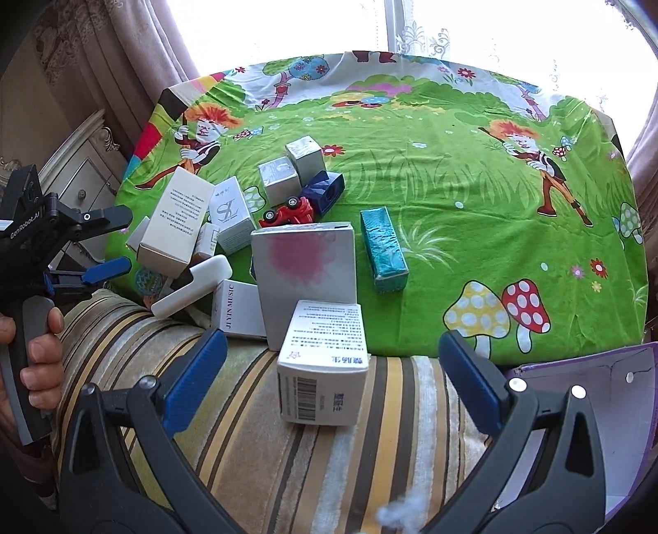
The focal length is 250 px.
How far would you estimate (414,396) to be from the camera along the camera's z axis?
0.128 meters

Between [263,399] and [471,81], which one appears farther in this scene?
[471,81]

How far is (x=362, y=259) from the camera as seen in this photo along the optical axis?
9.31 inches

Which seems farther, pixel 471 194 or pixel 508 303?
pixel 471 194

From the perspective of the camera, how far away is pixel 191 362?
76 millimetres

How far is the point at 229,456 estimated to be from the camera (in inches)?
3.60

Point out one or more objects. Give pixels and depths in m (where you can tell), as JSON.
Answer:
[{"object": "open purple-edged white box", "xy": [617, 410]}, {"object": "white barcoded carton", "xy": [323, 369], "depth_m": 0.098}, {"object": "green cartoon cloth", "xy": [452, 205], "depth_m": 0.256}, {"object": "striped plush cushion", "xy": [255, 452], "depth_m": 0.096}]

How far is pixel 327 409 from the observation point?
0.103m

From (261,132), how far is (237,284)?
338 millimetres

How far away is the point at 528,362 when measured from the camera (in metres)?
0.156

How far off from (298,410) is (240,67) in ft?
2.445

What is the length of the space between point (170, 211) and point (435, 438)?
266 mm

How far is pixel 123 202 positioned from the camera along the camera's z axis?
29.9cm

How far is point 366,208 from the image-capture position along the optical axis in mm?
269

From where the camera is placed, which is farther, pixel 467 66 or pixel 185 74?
pixel 185 74

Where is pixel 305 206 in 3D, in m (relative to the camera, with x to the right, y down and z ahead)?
(-0.027, -0.047, 0.243)

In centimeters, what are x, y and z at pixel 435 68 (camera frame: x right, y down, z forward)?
(24.0, -43.8, 43.8)

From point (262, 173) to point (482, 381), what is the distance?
28.3 centimetres
